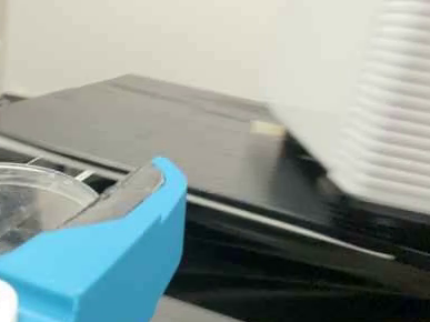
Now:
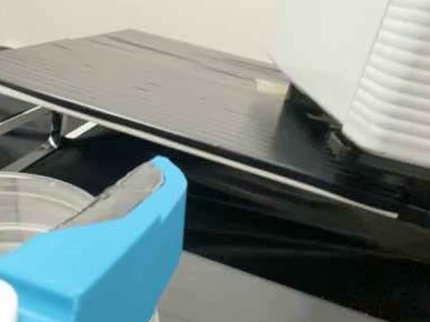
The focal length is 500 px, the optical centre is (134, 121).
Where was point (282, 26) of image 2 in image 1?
[275, 71]
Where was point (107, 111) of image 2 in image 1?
[104, 160]
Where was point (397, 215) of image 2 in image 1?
[393, 257]
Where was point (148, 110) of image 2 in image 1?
[147, 159]
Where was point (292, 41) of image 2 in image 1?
[284, 86]
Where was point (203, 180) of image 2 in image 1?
[207, 222]
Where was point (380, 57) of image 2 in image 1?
[359, 107]
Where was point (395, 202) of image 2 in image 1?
[389, 245]
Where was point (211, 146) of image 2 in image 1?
[208, 192]
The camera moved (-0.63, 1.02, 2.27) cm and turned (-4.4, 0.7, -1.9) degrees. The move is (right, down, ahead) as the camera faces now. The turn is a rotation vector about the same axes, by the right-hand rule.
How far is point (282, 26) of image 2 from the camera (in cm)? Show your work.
Match in image 1: (275, 71)
Lens distortion: small
Corrected for the turn = (275, 71) rotated by (4.4, -0.7, 1.9) degrees = (272, 37)
Shift in y = 37 - 26 = 11 px
Pixels from centre = 37 - 121 = -84 px
Depth = (focal length * move down - pixels from centre * move ahead) / shift = (500 * 1.02 - (-84) * 2.27) / 11 = (510 - (-190.68)) / 11 = 700.68 / 11 = 63.7 cm
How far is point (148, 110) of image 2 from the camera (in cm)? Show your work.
Match in image 1: (147, 159)
Lens distortion: small
Corrected for the turn = (147, 159) rotated by (4.4, -0.7, 1.9) degrees = (140, 121)
Shift in y = 121 - 110 = 11 px
Pixels from centre = 121 - 121 = 0 px
Depth = (focal length * move down - pixels from centre * move ahead) / shift = (500 * 1.02 - 0 * 2.27) / 11 = (510 - 0) / 11 = 510 / 11 = 46.4 cm
